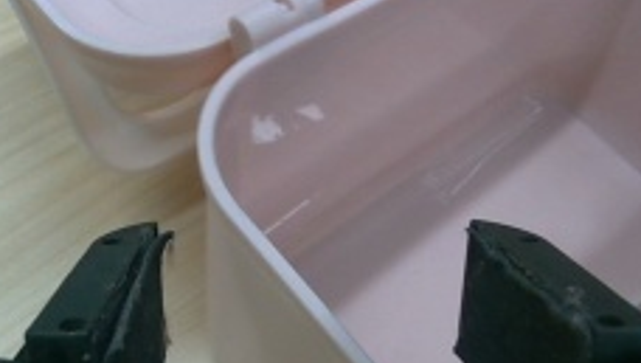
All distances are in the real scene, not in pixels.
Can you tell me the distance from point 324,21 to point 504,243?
0.06 meters

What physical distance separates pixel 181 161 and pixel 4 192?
72 millimetres

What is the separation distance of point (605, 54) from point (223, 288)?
0.714ft

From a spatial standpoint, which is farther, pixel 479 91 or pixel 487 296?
pixel 479 91

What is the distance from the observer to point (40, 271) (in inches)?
8.65

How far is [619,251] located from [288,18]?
0.681 ft

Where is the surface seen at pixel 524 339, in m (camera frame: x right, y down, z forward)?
(0.027, 0.021, 0.082)

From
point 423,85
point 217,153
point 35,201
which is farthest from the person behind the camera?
point 35,201

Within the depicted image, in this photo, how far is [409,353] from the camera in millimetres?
229

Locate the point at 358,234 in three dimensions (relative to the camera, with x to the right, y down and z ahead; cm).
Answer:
(1.5, 2.2, 24.9)

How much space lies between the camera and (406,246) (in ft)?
0.83

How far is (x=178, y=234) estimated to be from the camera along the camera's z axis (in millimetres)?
239

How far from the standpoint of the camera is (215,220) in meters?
0.11

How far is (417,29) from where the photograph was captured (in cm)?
16.5

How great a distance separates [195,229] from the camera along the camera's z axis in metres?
0.24

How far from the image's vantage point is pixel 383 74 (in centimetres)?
17.3

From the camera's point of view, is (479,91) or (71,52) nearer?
(71,52)

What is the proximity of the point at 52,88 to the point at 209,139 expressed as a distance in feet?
0.61

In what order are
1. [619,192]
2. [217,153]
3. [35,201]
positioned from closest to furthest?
[217,153]
[35,201]
[619,192]

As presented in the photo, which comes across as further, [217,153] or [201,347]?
[201,347]

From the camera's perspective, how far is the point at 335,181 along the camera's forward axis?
231mm

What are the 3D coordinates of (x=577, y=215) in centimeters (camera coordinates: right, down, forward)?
(11.2, 1.5, 27.7)
